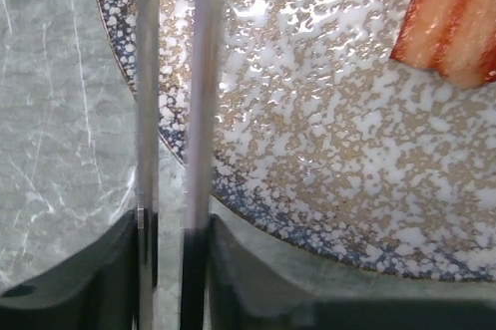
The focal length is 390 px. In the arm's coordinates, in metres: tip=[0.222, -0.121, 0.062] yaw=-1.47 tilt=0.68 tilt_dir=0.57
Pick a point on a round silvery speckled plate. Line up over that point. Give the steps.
Round silvery speckled plate: at (321, 162)
Going straight down, the gripper lands at: (214, 182)
Gap right in the image ≈ 0.050 m
Gap up in the image ≈ 0.016 m
Image right, in the arm's axes = (cos(yaw), sin(yaw)) = (cos(-1.47), sin(-1.47)) = (0.101, -0.995)
Image up, in the arm's axes = (-sin(yaw), cos(yaw)) = (0.995, 0.101)
Move = gap right × image right + gap up × image up = 0.050 × (0.101, -0.995) + 0.016 × (0.995, 0.101) = (0.021, -0.048) m
Target = tip + move = (0.222, -0.121) + (0.021, -0.048) = (0.243, -0.169) m
Length of the move = √(0.021² + (-0.048)²) = 0.052 m
Lined up before the move (within 0.02 m)? 0.052 ≥ 0.02, so no
